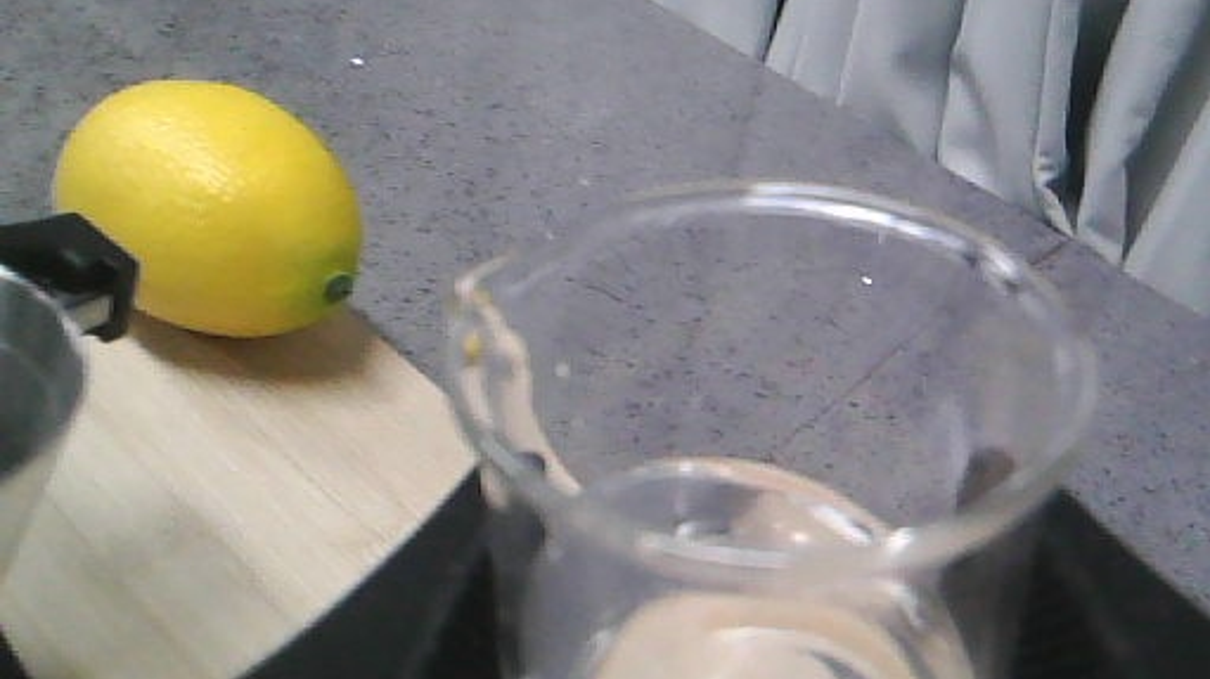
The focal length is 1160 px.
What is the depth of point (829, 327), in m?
0.116
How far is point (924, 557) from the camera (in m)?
0.086
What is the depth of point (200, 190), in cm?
29.3
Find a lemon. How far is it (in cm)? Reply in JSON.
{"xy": [228, 202], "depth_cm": 29.3}
